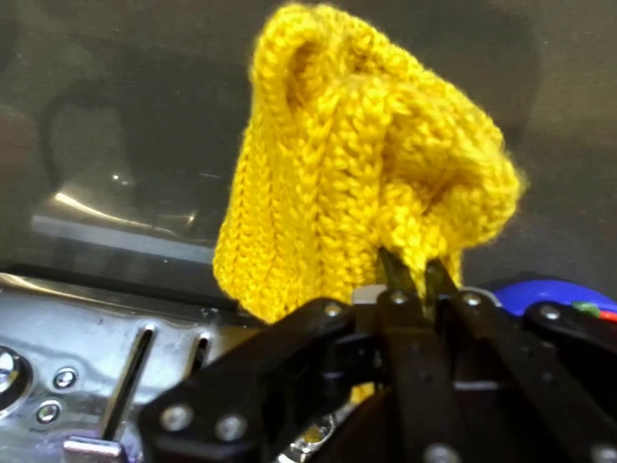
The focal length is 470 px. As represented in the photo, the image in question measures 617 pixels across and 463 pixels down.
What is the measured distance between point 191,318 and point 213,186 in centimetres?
9.4

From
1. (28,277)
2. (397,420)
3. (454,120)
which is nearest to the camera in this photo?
(397,420)

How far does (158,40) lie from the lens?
0.246 m

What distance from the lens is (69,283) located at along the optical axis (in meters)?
0.347

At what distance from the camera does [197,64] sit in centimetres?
25.2

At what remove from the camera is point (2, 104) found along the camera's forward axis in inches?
10.72

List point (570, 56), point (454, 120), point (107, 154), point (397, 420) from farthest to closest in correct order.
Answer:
1. point (107, 154)
2. point (570, 56)
3. point (454, 120)
4. point (397, 420)

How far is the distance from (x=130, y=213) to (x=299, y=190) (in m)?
0.186

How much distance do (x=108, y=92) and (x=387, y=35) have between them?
6.05 inches

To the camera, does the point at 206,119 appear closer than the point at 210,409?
No

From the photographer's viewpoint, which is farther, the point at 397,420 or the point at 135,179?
the point at 135,179

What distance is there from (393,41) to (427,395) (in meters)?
0.201

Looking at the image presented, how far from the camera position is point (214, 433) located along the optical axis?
84mm

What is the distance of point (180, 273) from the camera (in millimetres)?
337

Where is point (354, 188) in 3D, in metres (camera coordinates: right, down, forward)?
(0.016, -0.014, 0.158)

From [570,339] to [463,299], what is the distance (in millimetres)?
27

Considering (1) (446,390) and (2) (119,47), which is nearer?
(1) (446,390)

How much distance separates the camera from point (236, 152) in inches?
11.01

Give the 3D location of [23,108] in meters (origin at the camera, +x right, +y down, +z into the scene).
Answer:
(-0.161, -0.069, 0.273)

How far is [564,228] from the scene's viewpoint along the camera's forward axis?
0.973 ft

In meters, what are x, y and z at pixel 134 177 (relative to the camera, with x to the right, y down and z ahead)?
(-0.107, -0.033, 0.294)

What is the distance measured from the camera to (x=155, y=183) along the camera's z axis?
0.970ft

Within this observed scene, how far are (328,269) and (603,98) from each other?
190 mm
